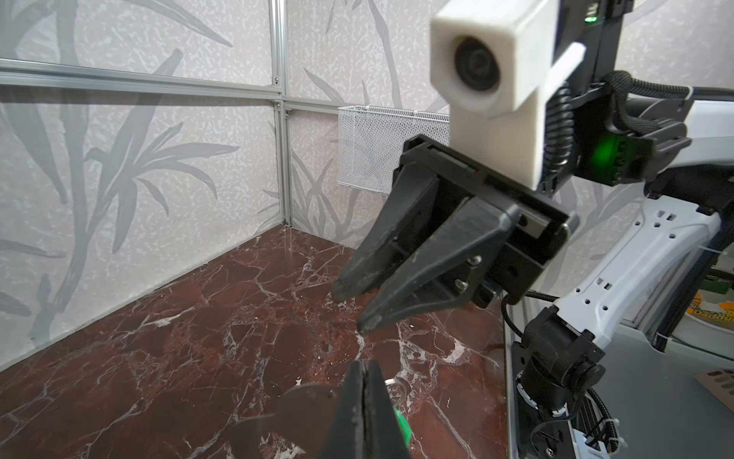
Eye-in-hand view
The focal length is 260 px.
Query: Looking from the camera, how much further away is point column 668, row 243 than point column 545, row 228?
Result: Roughly 19.7 cm farther from the camera.
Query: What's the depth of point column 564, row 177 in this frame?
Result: Maybe 18.8 cm.
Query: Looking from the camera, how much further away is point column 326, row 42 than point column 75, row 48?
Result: My estimate is 28.6 cm.
